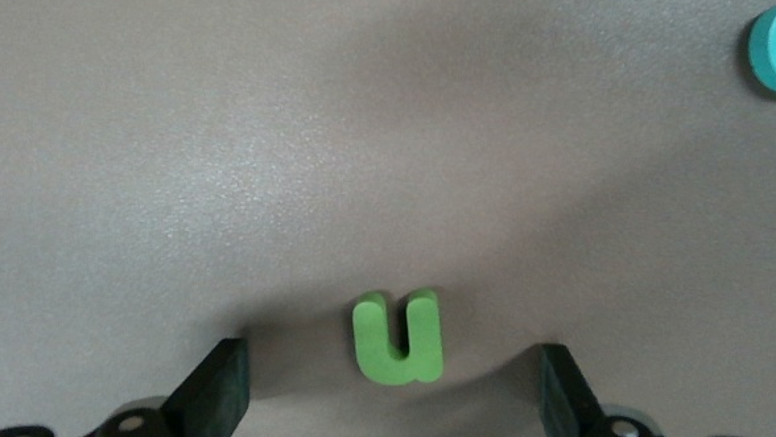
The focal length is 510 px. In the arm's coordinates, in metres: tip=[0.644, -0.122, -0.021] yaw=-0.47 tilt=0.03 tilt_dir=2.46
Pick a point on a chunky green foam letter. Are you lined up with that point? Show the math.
Chunky green foam letter: pixel (391, 367)
Going straight down, the gripper lands at: (394, 369)
Error right in the image ≈ 0.002 m
Error up in the image ≈ 0.012 m
Image right, in the arm's axes = (cos(yaw), sin(yaw)) = (cos(-0.47), sin(-0.47)) = (0.892, -0.453)
Image up, in the arm's axes = (-sin(yaw), cos(yaw)) = (0.453, 0.892)
Move = error right × image right + error up × image up = 0.002 × (0.892, -0.453) + 0.012 × (0.453, 0.892) = (0.007, 0.010) m
New position = tip + move = (0.644, -0.122) + (0.007, 0.010) = (0.651, -0.112) m
Length of the move = √(0.007² + 0.010²) = 0.012 m
Lined up (within 0.02 m)? 0.012 < 0.02, so yes
